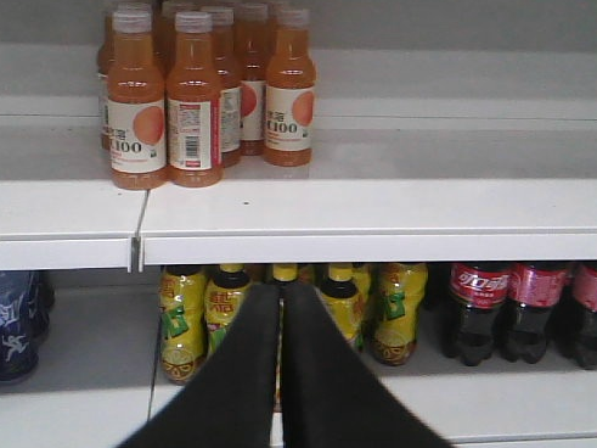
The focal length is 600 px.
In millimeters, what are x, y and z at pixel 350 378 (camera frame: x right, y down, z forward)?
(7, 21, 85)

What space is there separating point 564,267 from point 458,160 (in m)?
0.209

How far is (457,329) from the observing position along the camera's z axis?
89.5cm

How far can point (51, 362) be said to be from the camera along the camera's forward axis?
2.849 feet

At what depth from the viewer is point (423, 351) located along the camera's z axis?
0.937m

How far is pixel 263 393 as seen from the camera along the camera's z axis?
3.15 inches

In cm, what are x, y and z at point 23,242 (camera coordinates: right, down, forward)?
(-26.7, 1.8, 58.4)

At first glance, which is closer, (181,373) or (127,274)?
(181,373)

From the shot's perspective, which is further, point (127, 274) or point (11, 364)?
point (127, 274)

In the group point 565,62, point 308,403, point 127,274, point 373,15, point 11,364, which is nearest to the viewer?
point 308,403

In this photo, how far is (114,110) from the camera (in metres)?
0.652

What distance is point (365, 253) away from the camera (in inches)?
25.16

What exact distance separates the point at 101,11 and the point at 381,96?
0.428 m

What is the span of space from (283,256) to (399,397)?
33.8 centimetres

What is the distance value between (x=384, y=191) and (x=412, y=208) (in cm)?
5.3

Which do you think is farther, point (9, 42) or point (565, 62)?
point (565, 62)

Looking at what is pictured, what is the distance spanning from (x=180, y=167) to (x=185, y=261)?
132mm

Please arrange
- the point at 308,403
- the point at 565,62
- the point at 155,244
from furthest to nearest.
1. the point at 565,62
2. the point at 155,244
3. the point at 308,403

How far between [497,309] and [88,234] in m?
0.574

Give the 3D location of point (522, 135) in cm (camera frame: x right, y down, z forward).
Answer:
(34.7, -13.8, 94.3)

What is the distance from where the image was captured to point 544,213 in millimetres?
697

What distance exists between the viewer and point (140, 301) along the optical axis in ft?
3.300

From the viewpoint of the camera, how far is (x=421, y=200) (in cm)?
71.4
